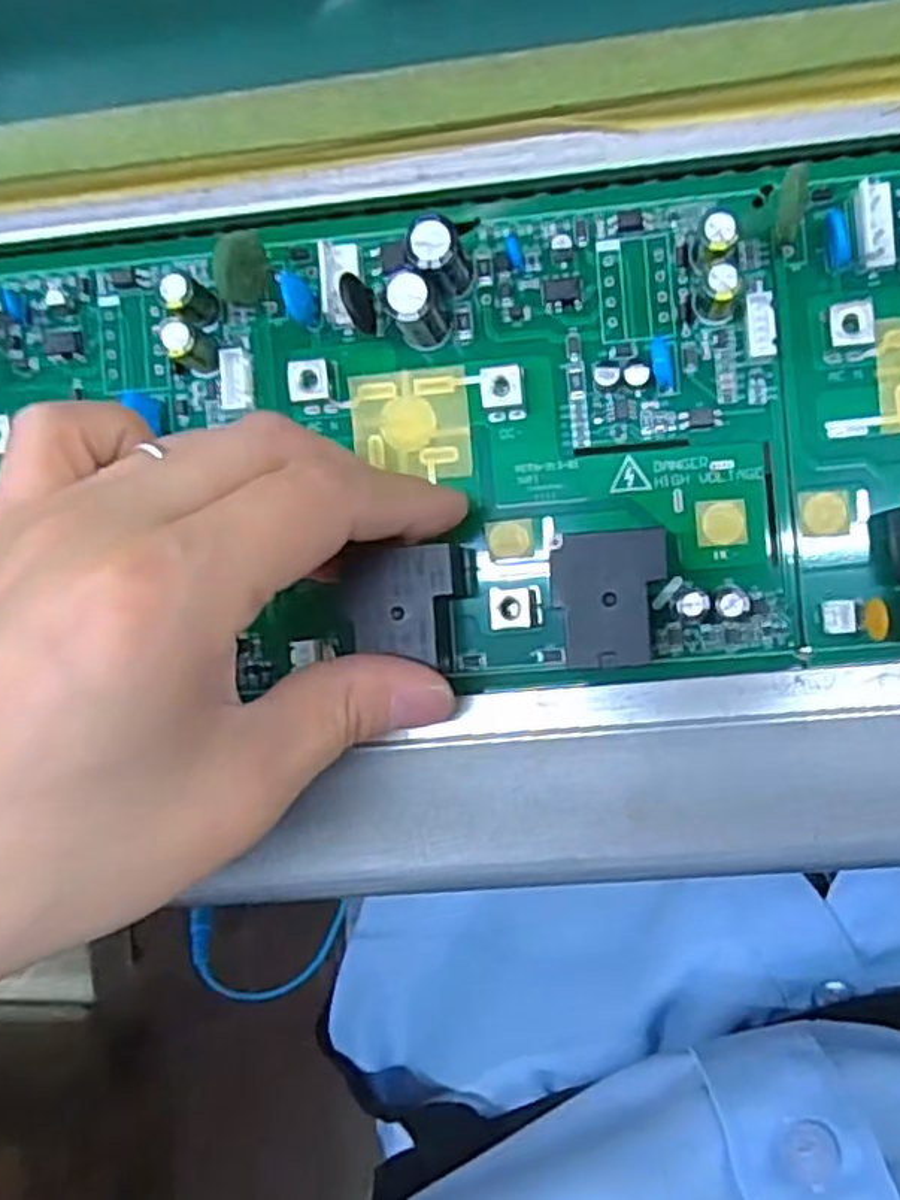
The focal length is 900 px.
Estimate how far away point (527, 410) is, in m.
0.201
